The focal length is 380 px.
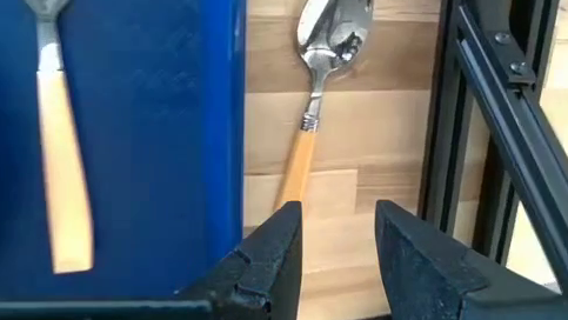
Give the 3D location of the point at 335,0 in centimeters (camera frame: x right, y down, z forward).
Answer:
(2.9, -9.0, 21.2)

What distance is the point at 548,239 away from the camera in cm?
17.4

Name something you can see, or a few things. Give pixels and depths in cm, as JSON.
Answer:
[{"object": "spoon", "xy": [323, 54], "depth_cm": 22.5}, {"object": "black metal frame rail", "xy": [512, 114], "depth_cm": 19.4}]

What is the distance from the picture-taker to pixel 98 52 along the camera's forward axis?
0.204 metres

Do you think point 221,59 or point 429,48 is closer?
point 221,59

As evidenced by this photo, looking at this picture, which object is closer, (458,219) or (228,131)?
(228,131)

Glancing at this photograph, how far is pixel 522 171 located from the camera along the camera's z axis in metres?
0.187

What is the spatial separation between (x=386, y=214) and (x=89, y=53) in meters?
0.180

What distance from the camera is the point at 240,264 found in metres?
0.069

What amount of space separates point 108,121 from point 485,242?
27.7 cm

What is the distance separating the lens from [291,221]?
0.294ft

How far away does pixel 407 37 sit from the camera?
0.784 feet

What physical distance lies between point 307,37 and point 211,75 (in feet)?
0.194

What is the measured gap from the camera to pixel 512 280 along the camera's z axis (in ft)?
0.203

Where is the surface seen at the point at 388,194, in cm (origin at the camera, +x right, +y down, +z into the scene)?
(7.6, 2.5, 27.3)

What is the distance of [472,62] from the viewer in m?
0.219

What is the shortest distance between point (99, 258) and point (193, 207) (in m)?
0.064

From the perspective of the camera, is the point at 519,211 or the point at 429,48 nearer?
the point at 429,48
